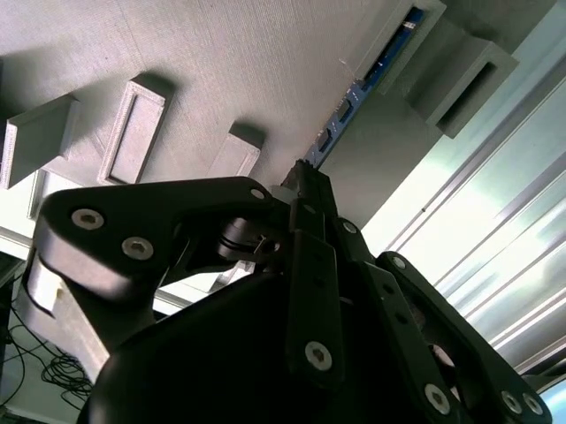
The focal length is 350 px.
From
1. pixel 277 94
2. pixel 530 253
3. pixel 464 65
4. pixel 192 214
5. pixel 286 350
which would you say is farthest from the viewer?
pixel 530 253

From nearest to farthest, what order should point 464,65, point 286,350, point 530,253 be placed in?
point 286,350
point 464,65
point 530,253

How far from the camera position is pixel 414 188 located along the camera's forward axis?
190 mm

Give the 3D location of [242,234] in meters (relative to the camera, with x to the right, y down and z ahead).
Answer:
(-0.012, 0.007, 0.106)

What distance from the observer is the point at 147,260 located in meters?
0.072

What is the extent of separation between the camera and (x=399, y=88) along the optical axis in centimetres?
15.6

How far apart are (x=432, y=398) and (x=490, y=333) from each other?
0.753ft

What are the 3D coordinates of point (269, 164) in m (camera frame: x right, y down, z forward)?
(-0.006, -0.023, 0.177)

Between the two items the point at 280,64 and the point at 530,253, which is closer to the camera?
the point at 280,64

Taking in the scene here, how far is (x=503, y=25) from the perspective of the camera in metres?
0.142

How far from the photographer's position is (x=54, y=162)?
0.181m

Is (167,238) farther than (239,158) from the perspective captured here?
No

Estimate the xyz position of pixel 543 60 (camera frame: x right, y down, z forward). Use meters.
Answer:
(0.116, -0.066, 0.154)

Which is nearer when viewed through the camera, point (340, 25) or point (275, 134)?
point (340, 25)

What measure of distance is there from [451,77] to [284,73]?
6.8 centimetres

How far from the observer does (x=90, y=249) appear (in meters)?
0.068

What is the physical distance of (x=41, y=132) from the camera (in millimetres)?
149

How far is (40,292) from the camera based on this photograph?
74 mm

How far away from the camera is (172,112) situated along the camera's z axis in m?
0.164

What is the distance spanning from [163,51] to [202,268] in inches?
3.93

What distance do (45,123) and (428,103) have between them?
0.163 meters

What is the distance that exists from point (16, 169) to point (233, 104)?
0.313 ft

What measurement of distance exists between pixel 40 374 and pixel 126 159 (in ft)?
6.432
